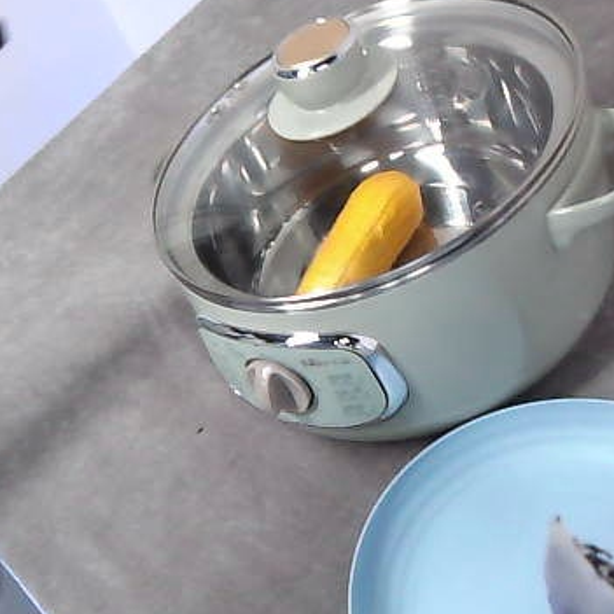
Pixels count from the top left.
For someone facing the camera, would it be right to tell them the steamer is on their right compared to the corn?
no
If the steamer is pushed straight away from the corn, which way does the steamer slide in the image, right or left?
right
